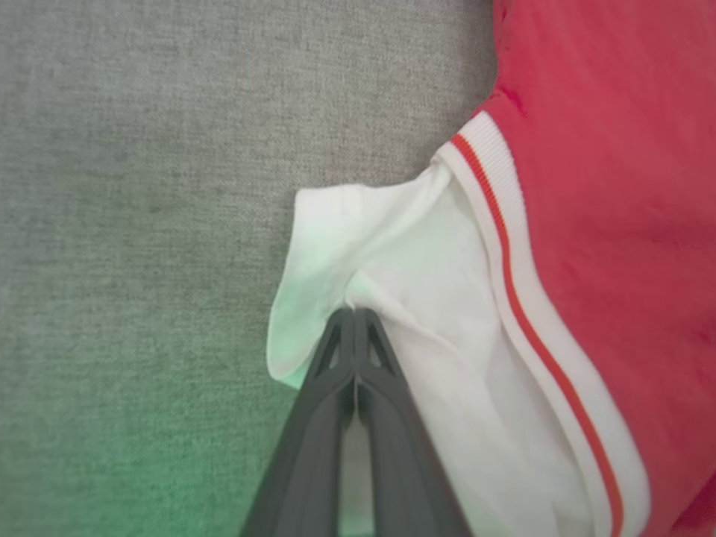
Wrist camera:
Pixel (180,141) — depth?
97 millimetres

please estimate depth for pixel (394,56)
114 millimetres

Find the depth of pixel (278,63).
106 millimetres

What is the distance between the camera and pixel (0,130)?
88 millimetres

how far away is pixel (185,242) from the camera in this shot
95 millimetres

